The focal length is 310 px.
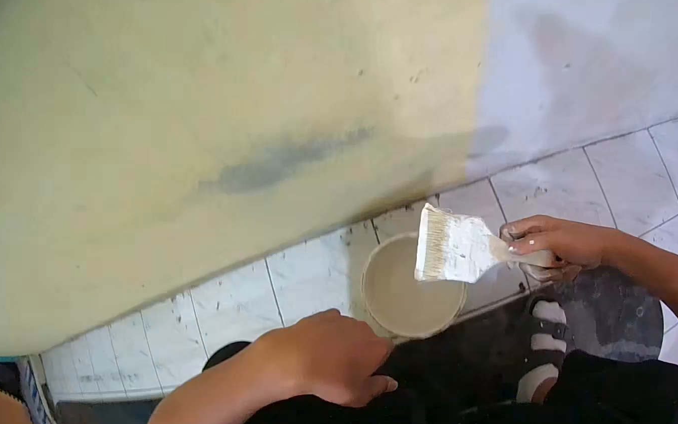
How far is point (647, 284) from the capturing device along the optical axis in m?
0.200

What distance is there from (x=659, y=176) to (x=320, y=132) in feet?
3.179

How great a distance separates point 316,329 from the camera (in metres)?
0.243

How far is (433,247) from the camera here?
33.3 cm

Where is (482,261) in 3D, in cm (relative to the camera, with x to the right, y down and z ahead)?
(15.6, 5.4, 31.1)

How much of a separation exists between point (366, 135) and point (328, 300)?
0.471 metres

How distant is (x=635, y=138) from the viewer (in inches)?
22.98

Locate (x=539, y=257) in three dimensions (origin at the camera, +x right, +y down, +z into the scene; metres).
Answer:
(0.218, 0.048, 0.287)

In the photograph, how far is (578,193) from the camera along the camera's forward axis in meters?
0.611

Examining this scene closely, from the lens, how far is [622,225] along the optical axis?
1.799 ft

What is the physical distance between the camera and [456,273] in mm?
316

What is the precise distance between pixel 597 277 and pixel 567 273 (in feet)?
0.278

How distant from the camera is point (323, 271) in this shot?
75.0 cm

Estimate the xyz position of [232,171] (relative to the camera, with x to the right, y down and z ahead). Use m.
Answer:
(-0.134, -0.050, 0.367)

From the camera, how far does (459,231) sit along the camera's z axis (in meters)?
0.325
